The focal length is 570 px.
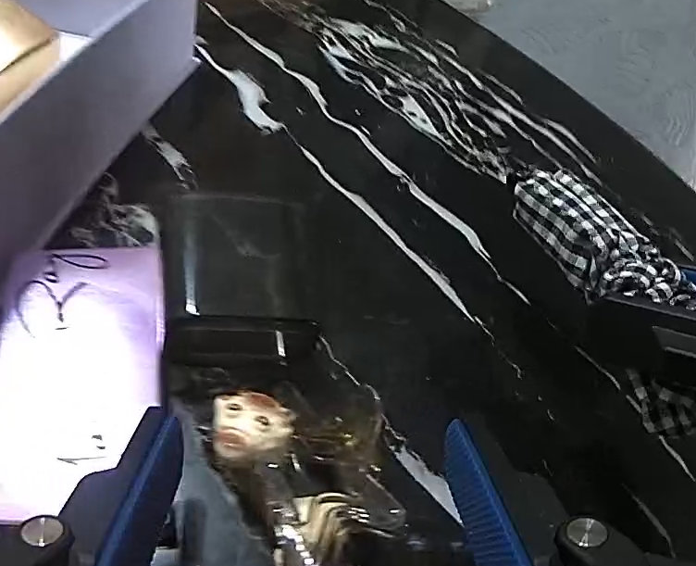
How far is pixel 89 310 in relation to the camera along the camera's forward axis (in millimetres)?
154

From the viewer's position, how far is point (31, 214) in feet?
0.550

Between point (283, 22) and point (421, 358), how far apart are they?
8.95 inches

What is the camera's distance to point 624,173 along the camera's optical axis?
0.292m

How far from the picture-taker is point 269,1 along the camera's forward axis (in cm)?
32.8

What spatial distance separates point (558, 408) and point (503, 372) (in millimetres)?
24

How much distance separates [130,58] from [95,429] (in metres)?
0.143

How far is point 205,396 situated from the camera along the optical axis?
16.4 centimetres

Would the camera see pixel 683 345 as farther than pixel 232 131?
No

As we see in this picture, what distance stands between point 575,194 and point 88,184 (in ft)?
0.570

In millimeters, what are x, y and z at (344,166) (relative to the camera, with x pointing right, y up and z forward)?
(-1, 50, 240)

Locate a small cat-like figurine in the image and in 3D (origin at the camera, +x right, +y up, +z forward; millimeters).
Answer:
(284, 471), at (-16, -49, 140)

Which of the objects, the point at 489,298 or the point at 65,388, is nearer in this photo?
the point at 65,388

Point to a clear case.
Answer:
(238, 267)

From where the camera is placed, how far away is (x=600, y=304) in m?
0.141

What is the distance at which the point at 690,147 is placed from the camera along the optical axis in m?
0.700

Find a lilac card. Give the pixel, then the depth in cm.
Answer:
(71, 370), 14.2 cm

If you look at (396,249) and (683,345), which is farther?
(396,249)

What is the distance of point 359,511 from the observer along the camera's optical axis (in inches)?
5.80

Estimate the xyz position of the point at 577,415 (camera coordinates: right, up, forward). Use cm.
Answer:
(8.2, -4.7, 18.7)
